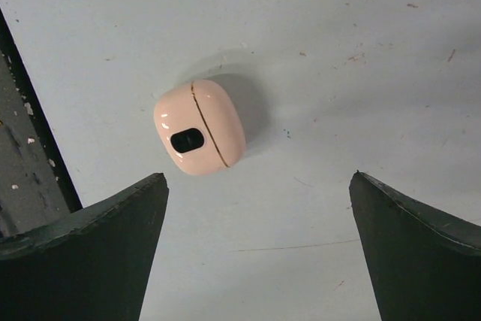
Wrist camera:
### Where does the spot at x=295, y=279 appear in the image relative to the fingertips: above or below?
below

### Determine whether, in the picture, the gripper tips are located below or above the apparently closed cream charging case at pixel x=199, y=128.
below

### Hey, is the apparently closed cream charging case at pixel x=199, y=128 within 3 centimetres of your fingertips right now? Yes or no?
no

